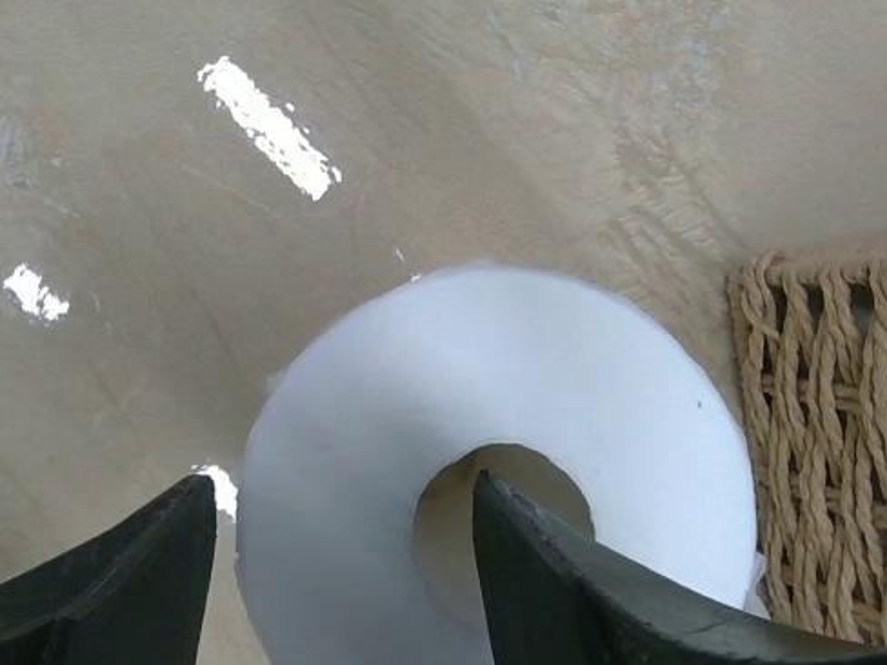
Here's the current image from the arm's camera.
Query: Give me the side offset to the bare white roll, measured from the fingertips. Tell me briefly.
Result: Looks like 25 mm right.
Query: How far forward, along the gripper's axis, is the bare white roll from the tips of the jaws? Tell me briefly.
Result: 13 mm in the pointing direction.
